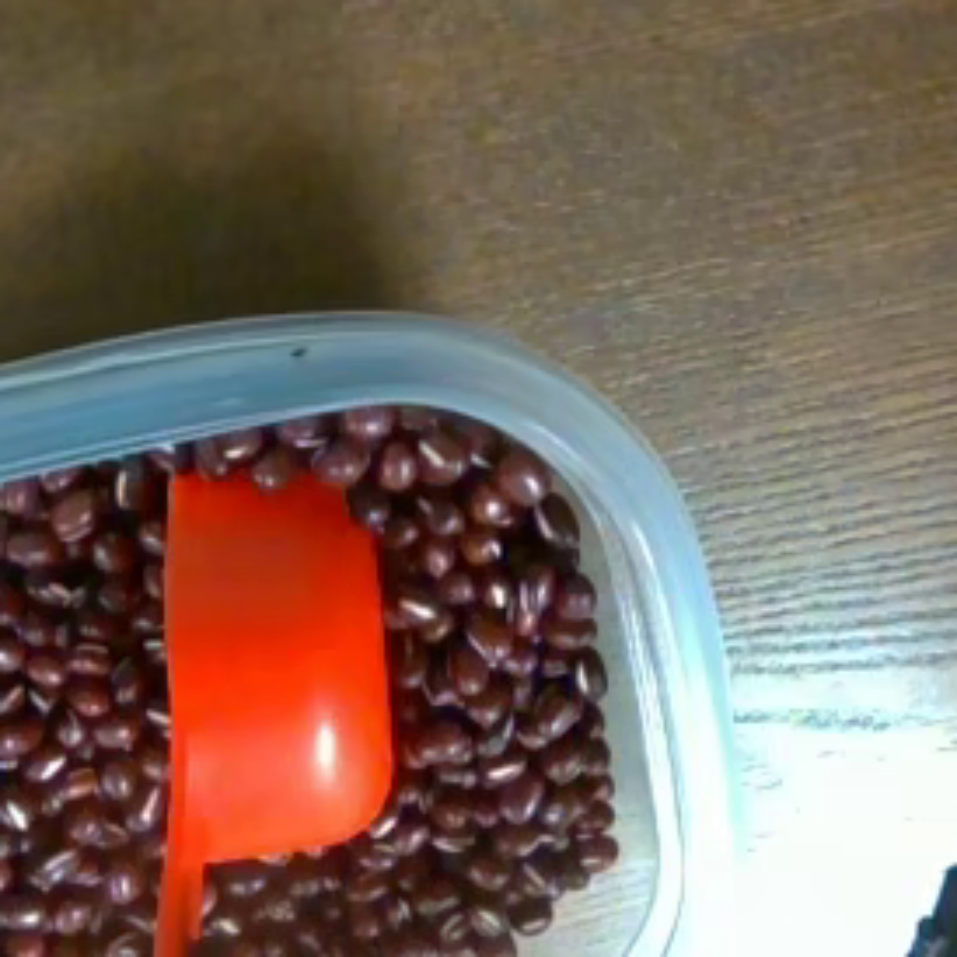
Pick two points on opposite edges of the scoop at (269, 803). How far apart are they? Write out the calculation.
Real size ≈ 2.8 cm
Opposite edges: (172, 799), (378, 808)
Size in the image = √((378 − 172)² + (808 − 799)²) = 206 px
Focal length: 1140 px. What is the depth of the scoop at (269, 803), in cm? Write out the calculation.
Distance = focal length × real size ÷ size in the image = 1140 × 2.8 ÷ 206 = 15.5 cm
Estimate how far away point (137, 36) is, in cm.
19.0
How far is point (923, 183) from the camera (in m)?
0.201
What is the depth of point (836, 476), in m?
0.213
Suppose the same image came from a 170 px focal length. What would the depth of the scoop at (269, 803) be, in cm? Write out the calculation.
Distance = focal length × real size ÷ size in the image = 170 × 2.8 ÷ 206 = 2.3 cm
